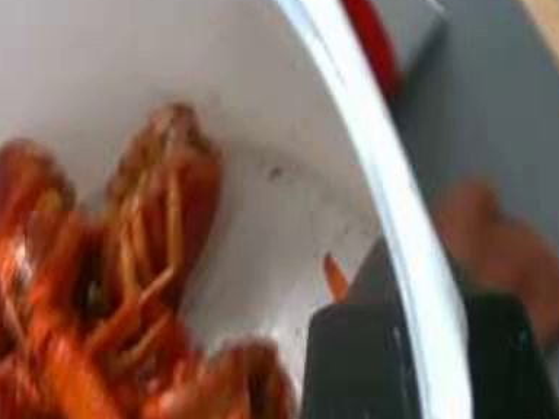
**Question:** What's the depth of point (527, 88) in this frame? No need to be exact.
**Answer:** 16 inches

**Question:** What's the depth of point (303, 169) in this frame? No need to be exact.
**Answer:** 8 inches

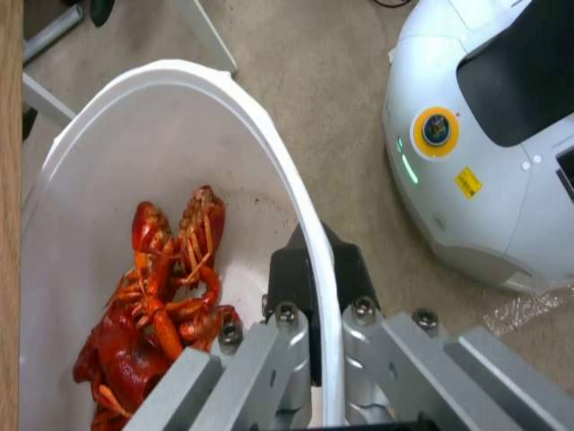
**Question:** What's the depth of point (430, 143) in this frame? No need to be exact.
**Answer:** 22 inches

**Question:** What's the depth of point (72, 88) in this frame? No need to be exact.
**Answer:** 51 inches

